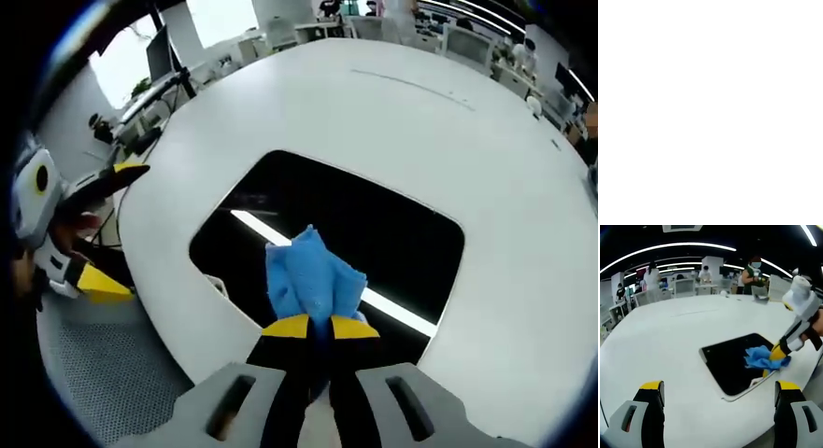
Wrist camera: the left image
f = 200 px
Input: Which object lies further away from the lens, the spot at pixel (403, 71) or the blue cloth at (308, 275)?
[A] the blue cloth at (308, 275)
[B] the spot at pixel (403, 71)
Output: [B]
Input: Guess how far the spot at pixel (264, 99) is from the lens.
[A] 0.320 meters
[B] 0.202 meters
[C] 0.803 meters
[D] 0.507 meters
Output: [A]
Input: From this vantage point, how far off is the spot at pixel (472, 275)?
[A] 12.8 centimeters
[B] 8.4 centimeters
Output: [A]
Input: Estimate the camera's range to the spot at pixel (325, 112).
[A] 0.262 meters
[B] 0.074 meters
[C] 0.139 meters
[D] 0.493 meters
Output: [A]
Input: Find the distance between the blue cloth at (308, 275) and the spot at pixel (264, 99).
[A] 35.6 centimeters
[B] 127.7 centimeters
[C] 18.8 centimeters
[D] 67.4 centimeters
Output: [A]
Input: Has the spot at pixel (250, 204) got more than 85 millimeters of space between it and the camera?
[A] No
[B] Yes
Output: [B]
